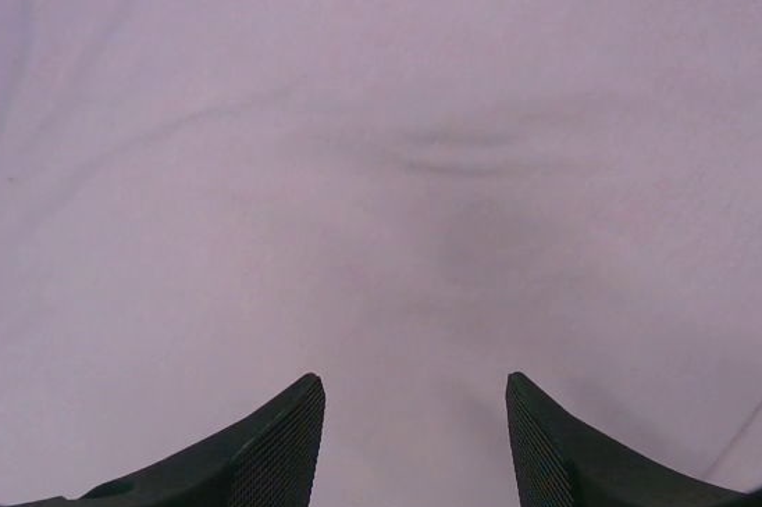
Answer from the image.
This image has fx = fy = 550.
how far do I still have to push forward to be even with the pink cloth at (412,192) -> Approx. 11.4 centimetres
